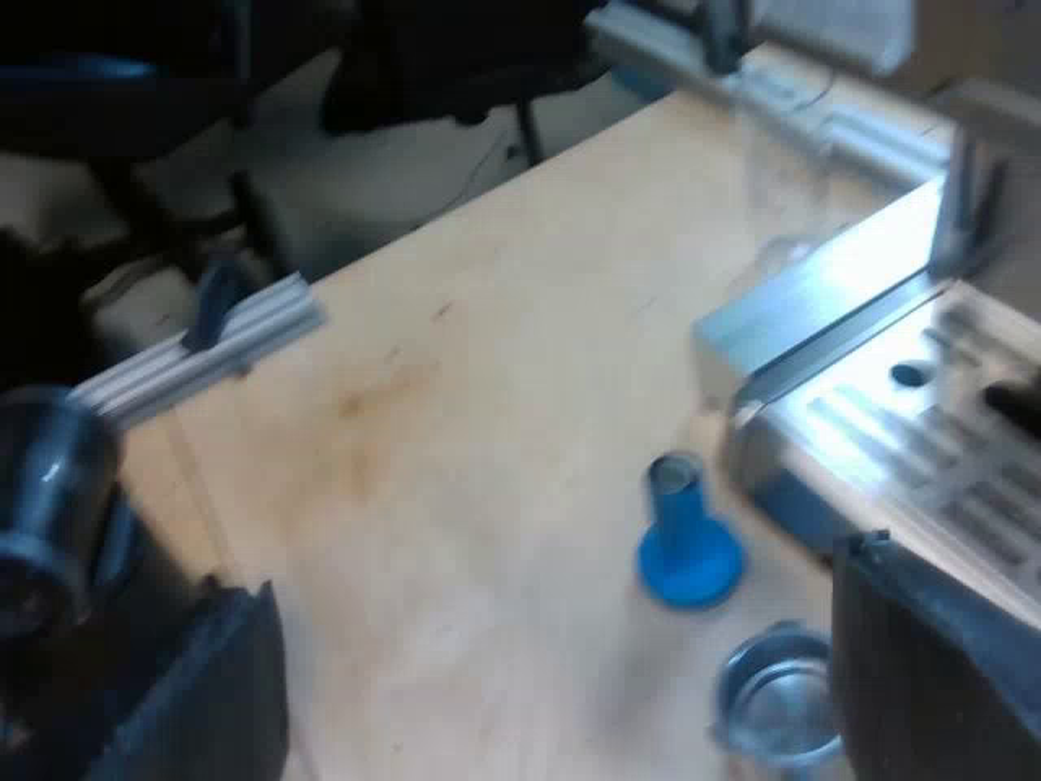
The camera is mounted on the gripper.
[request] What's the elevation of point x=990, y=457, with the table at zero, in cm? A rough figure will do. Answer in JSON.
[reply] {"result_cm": 6}
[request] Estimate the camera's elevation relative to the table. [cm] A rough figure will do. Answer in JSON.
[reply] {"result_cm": 40}
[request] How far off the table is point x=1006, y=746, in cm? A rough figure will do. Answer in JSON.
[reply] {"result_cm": 32}
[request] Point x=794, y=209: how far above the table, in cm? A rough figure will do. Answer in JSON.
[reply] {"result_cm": 5}
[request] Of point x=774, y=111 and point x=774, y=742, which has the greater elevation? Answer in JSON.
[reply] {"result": "point x=774, y=111"}
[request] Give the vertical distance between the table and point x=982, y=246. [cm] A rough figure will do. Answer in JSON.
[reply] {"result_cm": 9}
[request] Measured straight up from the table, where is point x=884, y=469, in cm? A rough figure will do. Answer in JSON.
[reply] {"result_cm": 6}
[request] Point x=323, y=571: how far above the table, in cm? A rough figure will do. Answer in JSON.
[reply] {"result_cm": 0}
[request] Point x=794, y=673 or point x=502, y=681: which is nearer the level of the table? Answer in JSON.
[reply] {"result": "point x=502, y=681"}
